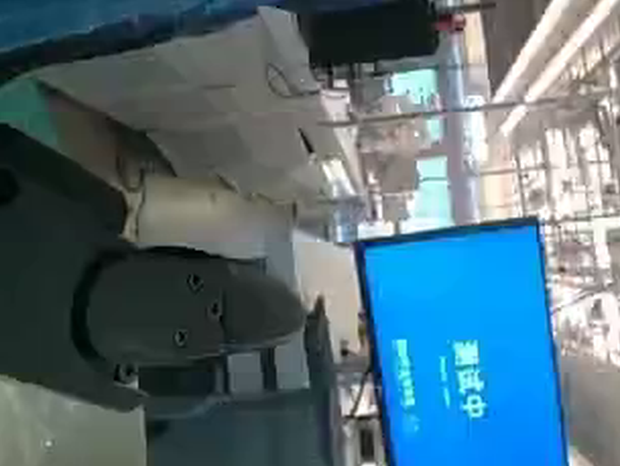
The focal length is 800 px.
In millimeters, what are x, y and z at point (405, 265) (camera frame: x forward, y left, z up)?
(1468, -175, -58)

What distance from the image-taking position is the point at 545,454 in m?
1.44

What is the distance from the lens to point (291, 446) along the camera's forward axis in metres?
1.30

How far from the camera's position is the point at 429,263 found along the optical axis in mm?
1463

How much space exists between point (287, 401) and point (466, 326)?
37.5 centimetres

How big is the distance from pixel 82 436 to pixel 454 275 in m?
1.08

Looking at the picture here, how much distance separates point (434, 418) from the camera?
1470 mm

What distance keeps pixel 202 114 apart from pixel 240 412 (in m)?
2.08

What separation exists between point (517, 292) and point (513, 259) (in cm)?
5.9

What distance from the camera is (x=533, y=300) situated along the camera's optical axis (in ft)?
4.74

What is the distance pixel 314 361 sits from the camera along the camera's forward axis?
1.41 metres

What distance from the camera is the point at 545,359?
144.6 centimetres

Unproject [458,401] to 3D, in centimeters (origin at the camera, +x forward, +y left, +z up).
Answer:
(146.5, -26.9, -30.4)

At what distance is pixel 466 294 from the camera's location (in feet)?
4.79

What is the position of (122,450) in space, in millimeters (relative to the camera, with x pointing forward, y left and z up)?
(456, 105, -122)

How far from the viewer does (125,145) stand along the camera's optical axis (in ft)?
10.79
